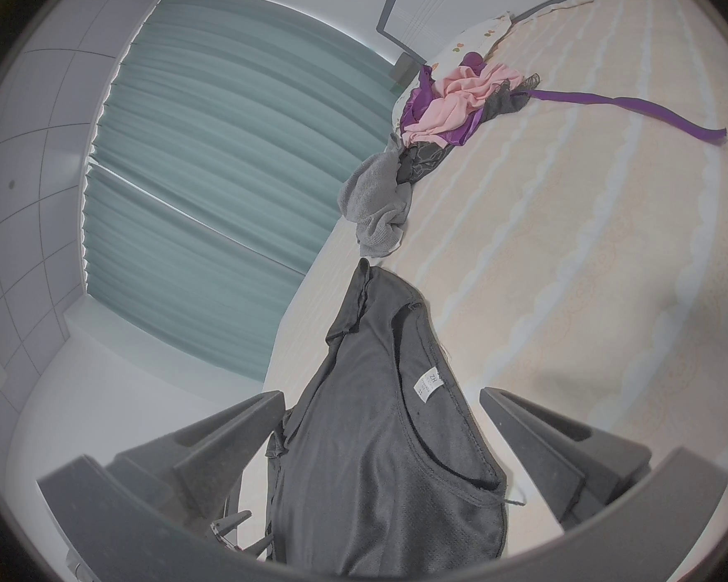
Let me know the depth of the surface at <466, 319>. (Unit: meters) It's roughly 0.177 m from the lens.
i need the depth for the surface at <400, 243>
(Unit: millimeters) Somewhere near 360 mm.
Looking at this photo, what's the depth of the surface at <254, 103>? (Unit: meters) Close to 1.068 m.
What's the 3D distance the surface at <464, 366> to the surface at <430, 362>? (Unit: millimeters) Roughly 38 mm.
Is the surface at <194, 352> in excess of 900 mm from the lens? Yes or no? yes
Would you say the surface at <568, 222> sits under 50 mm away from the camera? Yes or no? no
